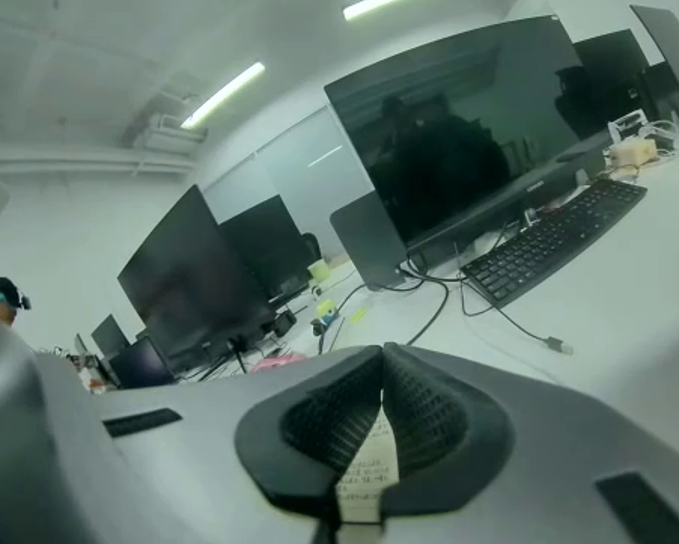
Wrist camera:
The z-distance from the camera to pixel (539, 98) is 28.4 centimeters.
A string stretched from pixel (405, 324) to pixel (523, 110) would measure 51.1 centimeters.
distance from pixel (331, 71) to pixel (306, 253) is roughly 303.8 centimeters
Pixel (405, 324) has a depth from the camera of 43.4 centimeters.
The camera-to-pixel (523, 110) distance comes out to 30.2 centimeters.
